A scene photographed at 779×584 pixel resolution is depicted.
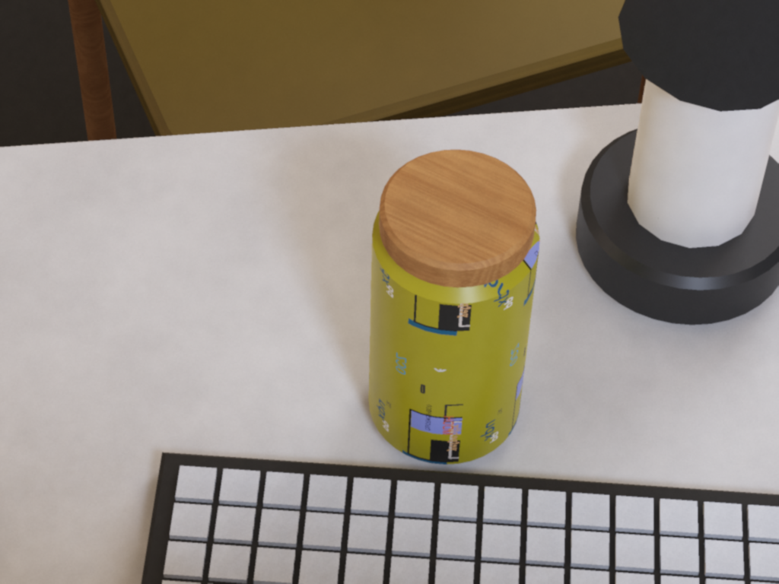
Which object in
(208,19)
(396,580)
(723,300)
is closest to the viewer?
(396,580)

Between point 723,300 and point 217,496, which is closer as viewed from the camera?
point 217,496

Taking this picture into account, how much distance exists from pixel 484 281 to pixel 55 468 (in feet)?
0.74

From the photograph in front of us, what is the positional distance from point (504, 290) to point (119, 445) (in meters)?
0.21

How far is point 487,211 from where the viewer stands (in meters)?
0.84

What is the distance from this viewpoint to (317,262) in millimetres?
1009

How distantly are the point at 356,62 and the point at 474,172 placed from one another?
75.7cm

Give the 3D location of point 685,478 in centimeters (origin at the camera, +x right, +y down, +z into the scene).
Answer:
(13.2, 8.3, 93.9)

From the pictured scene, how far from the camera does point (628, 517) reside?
0.91 meters

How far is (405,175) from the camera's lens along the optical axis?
853 millimetres

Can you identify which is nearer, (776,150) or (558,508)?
(558,508)

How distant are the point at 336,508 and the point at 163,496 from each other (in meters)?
0.07

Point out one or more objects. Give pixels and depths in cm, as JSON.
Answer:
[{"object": "jar", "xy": [451, 305], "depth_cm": 84.1}]

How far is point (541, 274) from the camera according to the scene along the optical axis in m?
1.01

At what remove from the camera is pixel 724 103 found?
2.873ft

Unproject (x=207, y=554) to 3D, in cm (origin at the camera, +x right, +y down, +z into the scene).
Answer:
(-7.7, 11.2, 89.5)

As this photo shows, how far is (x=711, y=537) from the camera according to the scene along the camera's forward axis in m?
0.91

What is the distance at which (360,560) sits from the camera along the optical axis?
35.08 inches
